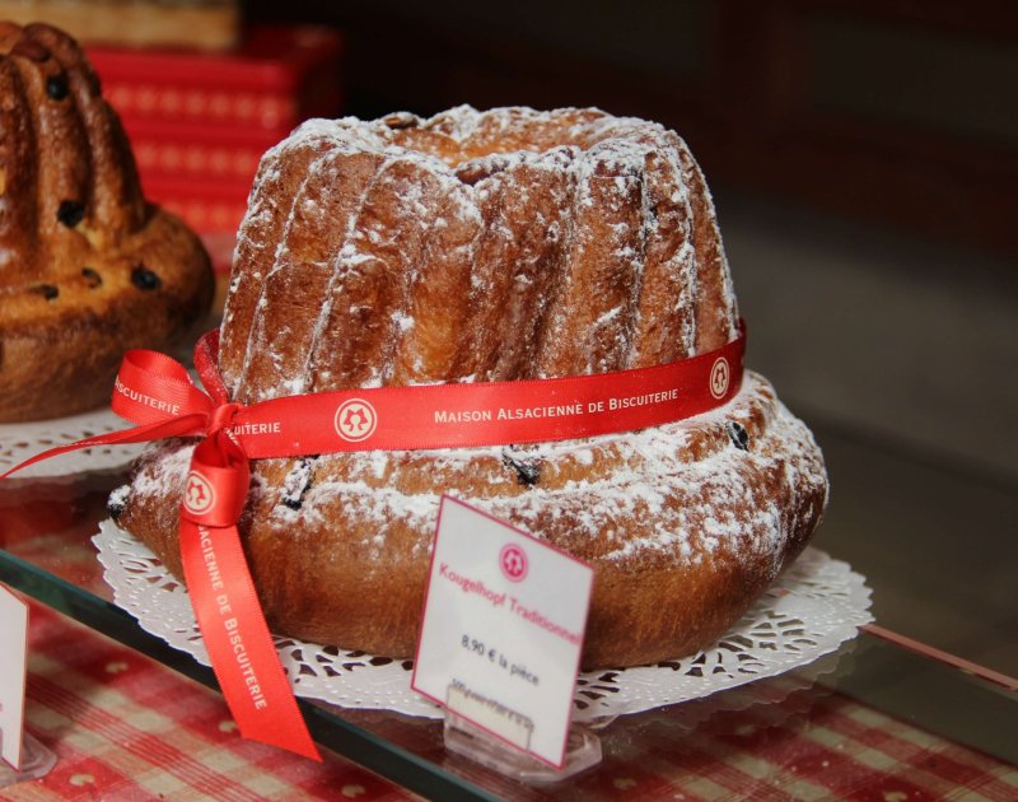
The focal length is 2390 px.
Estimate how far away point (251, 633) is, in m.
0.632
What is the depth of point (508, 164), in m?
0.648
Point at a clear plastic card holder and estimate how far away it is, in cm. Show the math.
Position in the image: (518, 755)
Edge pixels: (444, 737), (598, 763)
Span in pixels = √((598 − 444)² + (763 − 737)²) = 156 px
Physical span ≈ 3.9 cm
Depth = focal length × physical span / span in pixels = 2390 × 3.9 / 156 = 59.8 cm
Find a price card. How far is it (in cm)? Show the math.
Position in the image: (503, 629)
Edge pixels: (472, 507), (538, 759)
Span in pixels = √((538 − 472)² + (759 − 507)²) = 260 px
Physical span ≈ 6.4 cm
Depth = focal length × physical span / span in pixels = 2390 × 6.4 / 260 = 58.8 cm
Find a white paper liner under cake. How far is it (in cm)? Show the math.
Position in the image: (608, 693)
Edge pixels: (118, 604), (850, 635)
Span in pixels = √((850 − 118)² + (635 − 604)²) = 733 px
Physical span ≈ 20.2 cm
Depth = focal length × physical span / span in pixels = 2390 × 20.2 / 733 = 65.9 cm
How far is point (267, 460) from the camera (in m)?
0.657
